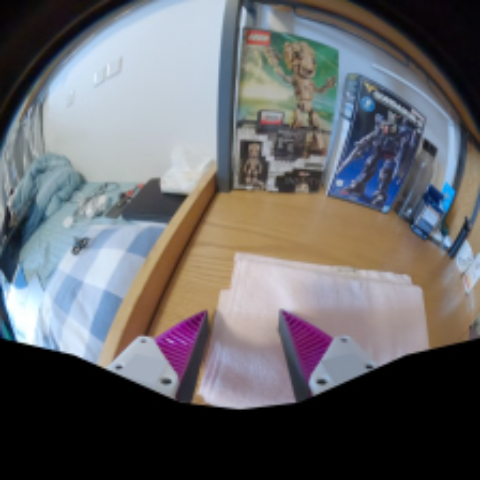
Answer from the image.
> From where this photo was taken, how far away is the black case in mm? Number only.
520
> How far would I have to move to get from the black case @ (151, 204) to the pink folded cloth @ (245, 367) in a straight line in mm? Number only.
513
